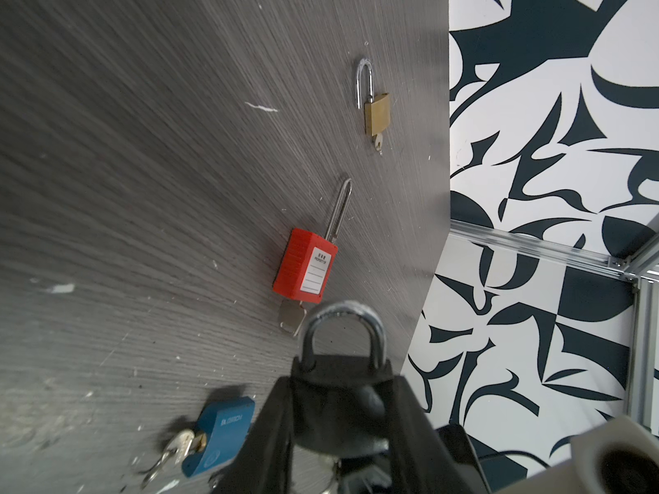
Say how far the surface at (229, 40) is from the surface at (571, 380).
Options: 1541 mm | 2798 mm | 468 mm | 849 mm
849 mm
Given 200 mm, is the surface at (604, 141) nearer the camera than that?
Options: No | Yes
No
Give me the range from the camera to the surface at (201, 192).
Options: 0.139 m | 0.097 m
0.139 m
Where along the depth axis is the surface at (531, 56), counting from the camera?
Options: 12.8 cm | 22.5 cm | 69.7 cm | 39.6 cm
39.6 cm
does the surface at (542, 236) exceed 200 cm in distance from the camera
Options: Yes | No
No
